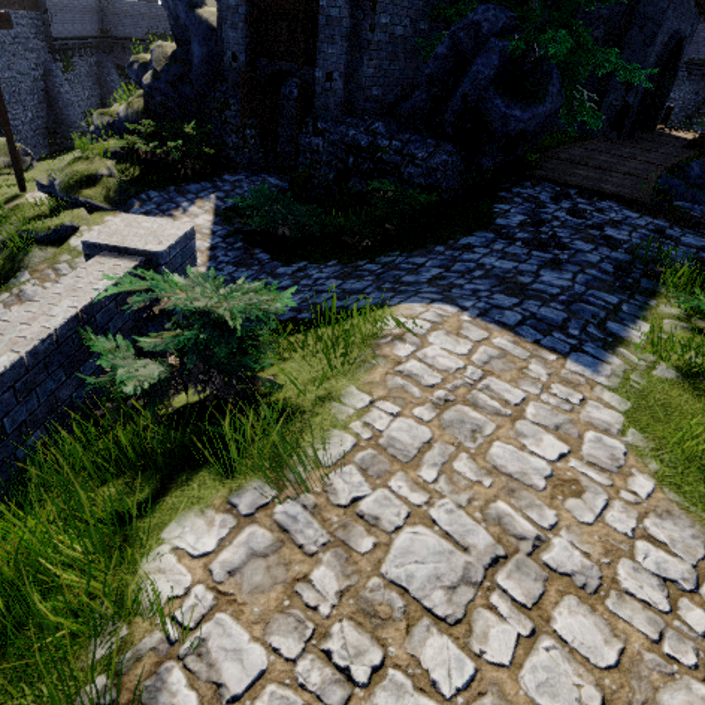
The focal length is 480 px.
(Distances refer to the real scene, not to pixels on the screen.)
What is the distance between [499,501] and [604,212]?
26.3 ft

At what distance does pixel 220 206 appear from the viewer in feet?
39.4

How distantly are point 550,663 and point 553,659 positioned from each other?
0.03m

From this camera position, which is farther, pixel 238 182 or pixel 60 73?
pixel 60 73

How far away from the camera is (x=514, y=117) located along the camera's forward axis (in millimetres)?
9167

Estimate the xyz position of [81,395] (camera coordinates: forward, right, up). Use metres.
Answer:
(4.84, -2.69, -0.41)

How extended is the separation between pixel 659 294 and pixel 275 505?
567 cm

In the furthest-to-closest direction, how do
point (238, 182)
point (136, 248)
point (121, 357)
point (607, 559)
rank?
point (238, 182) > point (136, 248) > point (121, 357) > point (607, 559)

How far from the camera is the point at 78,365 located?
470 cm

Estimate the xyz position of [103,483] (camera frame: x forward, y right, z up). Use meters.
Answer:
(3.61, -1.82, -0.95)

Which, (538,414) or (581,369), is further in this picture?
(581,369)

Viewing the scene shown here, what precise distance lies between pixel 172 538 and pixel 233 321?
1.69 metres

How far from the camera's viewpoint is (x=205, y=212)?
38.8 feet

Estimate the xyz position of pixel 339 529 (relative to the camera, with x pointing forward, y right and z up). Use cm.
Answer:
(284, -7, -102)

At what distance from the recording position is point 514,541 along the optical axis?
2873 millimetres

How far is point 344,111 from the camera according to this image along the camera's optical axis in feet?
38.2

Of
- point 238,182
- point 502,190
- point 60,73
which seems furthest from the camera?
point 60,73

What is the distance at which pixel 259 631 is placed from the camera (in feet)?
7.74

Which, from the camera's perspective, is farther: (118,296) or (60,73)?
(60,73)

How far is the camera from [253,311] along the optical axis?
3.77m

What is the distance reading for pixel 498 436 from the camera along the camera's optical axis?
3.59 m

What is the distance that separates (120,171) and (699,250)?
13955 mm

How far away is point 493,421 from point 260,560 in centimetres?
200
